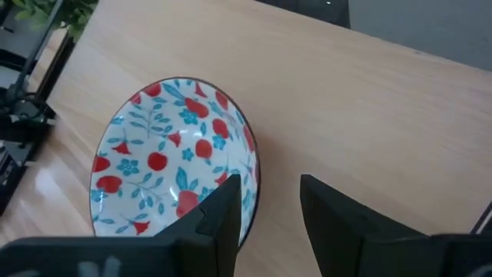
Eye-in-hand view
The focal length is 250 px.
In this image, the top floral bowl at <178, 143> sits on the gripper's left.
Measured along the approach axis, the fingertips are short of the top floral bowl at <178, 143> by 5.7 centimetres.
